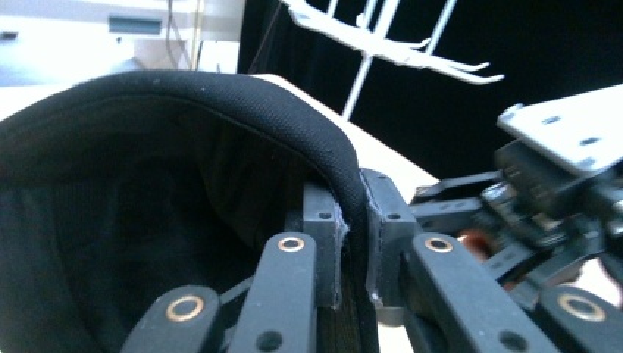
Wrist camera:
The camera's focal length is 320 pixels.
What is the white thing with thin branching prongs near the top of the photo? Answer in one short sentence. It looks like a white rack or stand with thin prongs.
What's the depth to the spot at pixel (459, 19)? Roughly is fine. 107 cm.
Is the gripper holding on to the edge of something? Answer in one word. Yes
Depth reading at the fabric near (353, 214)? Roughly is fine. 9 cm.
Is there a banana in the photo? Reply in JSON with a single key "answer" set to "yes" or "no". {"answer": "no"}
